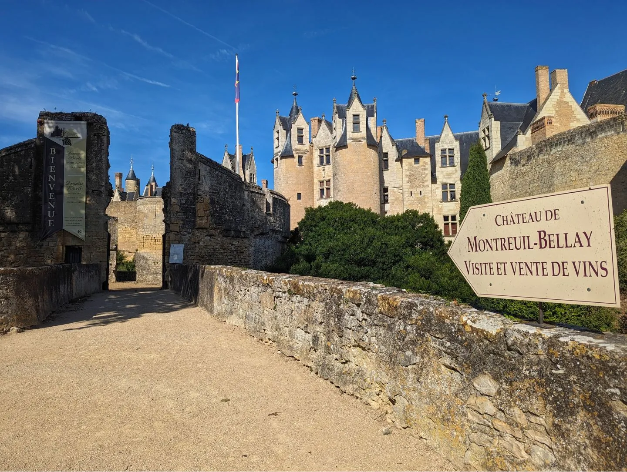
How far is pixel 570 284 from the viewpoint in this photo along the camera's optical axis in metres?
2.17

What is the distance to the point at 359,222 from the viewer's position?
76.9ft

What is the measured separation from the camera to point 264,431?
3.13m

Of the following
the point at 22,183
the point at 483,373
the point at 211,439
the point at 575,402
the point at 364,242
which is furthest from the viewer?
the point at 364,242

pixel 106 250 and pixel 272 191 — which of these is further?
pixel 272 191

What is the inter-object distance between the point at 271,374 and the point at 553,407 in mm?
3132

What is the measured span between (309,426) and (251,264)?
60.0 ft

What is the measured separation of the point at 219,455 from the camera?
275cm

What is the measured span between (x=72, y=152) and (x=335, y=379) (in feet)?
54.9

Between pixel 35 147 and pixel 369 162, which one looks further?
pixel 369 162

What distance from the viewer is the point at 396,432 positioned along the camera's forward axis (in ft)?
9.98

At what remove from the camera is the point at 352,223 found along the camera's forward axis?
920 inches

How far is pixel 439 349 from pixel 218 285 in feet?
19.8

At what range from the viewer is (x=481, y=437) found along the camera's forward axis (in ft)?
7.69

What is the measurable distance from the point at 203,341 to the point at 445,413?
427 cm

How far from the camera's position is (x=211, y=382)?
4.19 m

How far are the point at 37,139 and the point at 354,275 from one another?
1552 centimetres

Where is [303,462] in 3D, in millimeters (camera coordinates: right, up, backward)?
(-69, -1590, -2711)

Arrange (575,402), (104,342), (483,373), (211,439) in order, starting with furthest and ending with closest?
1. (104,342)
2. (211,439)
3. (483,373)
4. (575,402)

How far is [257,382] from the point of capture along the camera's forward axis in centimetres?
423

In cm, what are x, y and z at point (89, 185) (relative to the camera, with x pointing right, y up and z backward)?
(-950, 212, -1634)

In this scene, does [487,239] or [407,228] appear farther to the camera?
[407,228]

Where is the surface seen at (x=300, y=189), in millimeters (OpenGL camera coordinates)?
(-1144, 3976, -33250)
